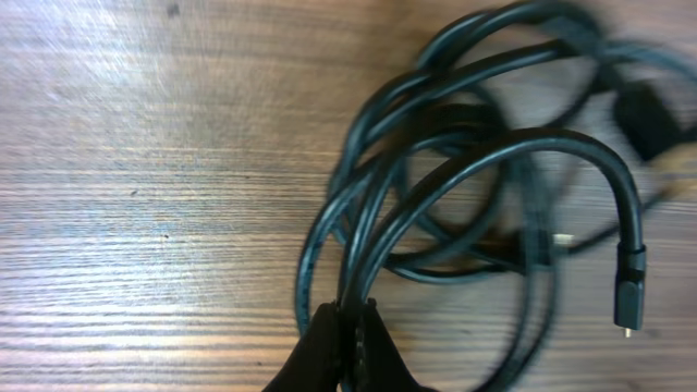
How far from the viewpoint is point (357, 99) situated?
0.130 meters

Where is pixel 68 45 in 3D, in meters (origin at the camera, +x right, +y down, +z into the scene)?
(-0.089, -0.048, 0.110)

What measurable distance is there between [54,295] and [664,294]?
0.294m

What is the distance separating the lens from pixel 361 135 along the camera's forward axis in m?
0.130

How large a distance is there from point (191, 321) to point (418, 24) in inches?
5.91

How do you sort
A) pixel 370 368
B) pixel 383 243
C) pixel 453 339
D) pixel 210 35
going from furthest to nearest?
pixel 453 339, pixel 210 35, pixel 383 243, pixel 370 368

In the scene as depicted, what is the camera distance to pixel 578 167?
15.4 centimetres

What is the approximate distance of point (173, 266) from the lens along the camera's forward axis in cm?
14.2

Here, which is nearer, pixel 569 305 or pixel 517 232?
pixel 517 232

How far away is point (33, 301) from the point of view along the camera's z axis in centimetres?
13.7

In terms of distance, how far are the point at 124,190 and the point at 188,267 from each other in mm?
38

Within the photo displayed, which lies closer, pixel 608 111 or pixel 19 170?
pixel 19 170

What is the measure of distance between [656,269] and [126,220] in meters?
0.252

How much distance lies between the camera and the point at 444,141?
12.9 centimetres

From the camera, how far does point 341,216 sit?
0.450 ft

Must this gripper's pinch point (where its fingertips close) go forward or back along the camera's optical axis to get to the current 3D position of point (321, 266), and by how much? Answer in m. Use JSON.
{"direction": "forward", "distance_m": 0.056}

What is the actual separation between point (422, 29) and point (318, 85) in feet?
0.137

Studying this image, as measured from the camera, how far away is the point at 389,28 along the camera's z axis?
12.3cm

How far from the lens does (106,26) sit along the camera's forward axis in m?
0.110

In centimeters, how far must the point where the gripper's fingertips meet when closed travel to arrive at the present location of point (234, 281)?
7.1

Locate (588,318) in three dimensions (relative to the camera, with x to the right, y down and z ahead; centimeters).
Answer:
(12.9, 6.5, 18.8)

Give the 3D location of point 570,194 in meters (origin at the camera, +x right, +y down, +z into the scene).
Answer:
(0.100, -0.001, 0.159)

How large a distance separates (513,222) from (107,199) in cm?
16.6

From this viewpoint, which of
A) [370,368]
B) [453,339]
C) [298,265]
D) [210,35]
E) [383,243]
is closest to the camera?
[370,368]

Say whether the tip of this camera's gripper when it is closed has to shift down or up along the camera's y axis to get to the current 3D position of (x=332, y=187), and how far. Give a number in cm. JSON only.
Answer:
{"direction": "up", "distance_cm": 3.7}

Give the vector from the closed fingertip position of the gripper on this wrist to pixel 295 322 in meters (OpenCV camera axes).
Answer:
(-0.023, 0.023, 0.065)

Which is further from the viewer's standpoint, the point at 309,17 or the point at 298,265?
the point at 298,265
